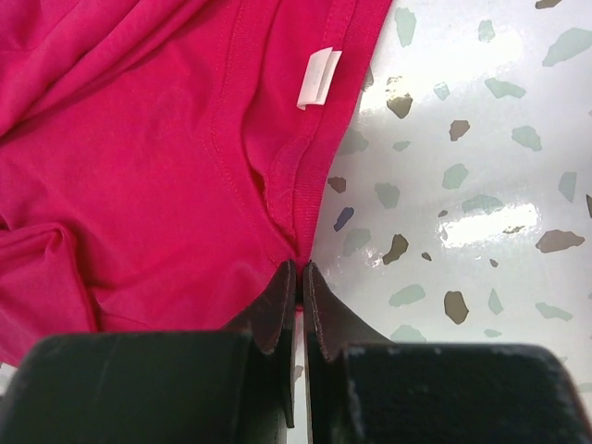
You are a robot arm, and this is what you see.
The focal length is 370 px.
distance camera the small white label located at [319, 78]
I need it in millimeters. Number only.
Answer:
178
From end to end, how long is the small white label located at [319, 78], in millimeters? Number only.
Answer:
28
